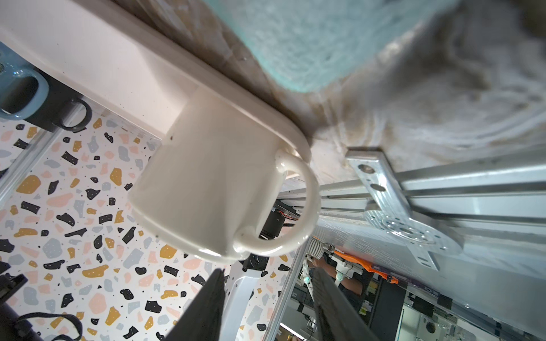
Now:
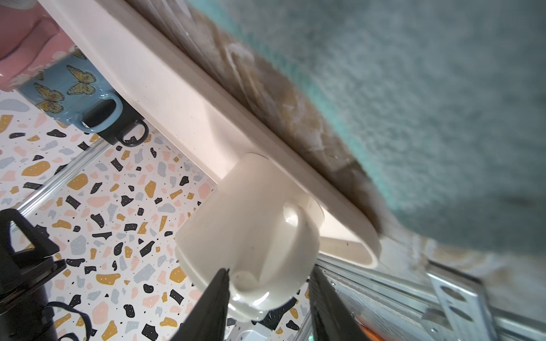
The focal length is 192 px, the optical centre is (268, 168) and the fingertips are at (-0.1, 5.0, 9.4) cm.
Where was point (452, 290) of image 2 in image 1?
[364, 166]
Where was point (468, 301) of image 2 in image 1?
[376, 170]
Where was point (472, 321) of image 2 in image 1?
[385, 190]
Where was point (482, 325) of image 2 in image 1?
[391, 190]
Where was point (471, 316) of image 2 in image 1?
[383, 185]
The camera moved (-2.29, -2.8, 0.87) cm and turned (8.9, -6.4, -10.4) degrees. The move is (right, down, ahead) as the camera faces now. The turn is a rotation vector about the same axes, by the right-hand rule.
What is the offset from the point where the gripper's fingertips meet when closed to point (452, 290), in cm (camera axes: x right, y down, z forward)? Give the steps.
Match in image 1: (364, 166)
Lens distortion: small, but non-square pixels can throw off triangulation
Depth by eye ≈ 9.0 cm
Right of the camera ≈ 8.6 cm
Down from the camera ≈ 5.4 cm
From the fingertips = (right, down, depth) - fingertips = (8.6, 5.4, 9.0) - (-0.1, 5.0, 9.4) = (8.7, 0.4, -0.4) cm
Is that point where the fingertips would close? no
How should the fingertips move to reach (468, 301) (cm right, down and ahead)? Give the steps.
Match in image 1: (376, 170)
Lens distortion: small, but non-square pixels can throw off triangulation
Depth by eye ≈ 8.7 cm
Right of the camera ≈ 9.1 cm
Down from the camera ≈ 5.6 cm
From the fingertips = (right, down, depth) - fingertips = (9.1, 5.6, 8.7) - (-0.1, 5.0, 9.4) = (9.2, 0.6, -0.7) cm
Is that point where the fingertips would close? no
